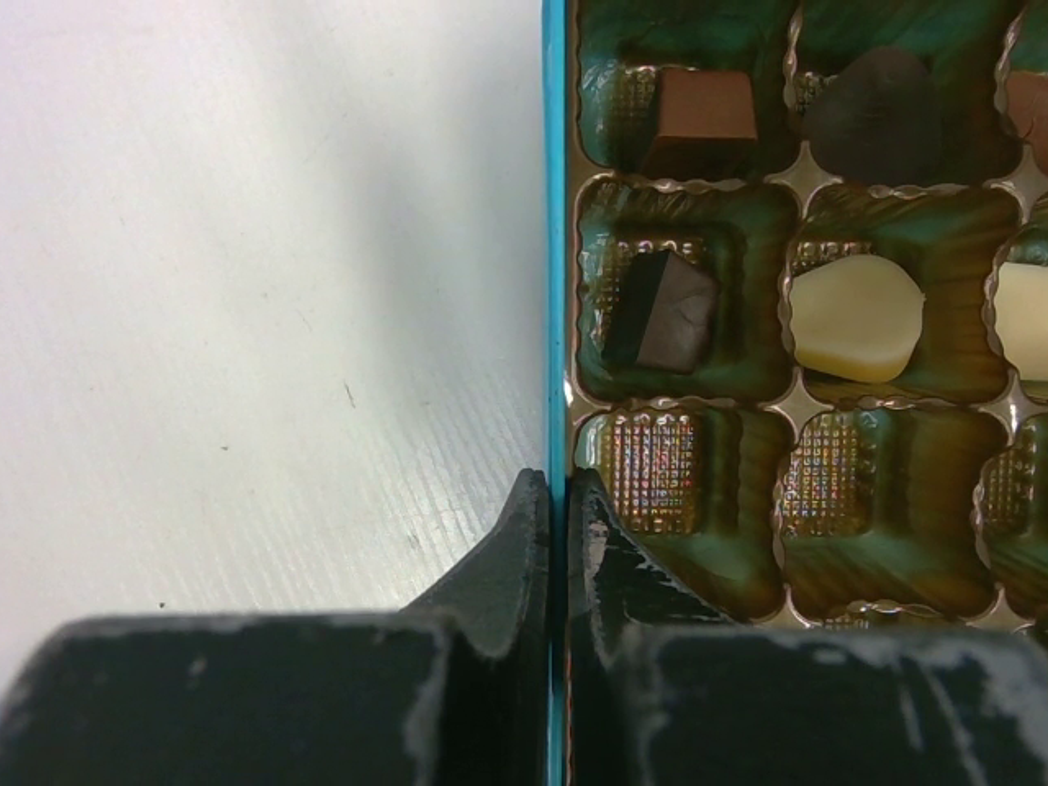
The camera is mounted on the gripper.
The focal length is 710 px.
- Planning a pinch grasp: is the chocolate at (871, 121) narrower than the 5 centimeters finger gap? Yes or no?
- Yes
